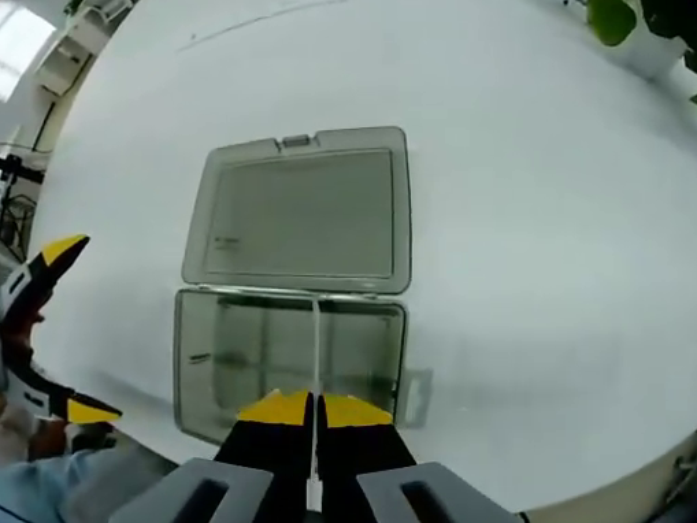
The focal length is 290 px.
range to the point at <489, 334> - 7.3 inches
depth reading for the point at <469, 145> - 8.2 inches
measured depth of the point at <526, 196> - 7.7 inches
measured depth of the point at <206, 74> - 11.3 inches
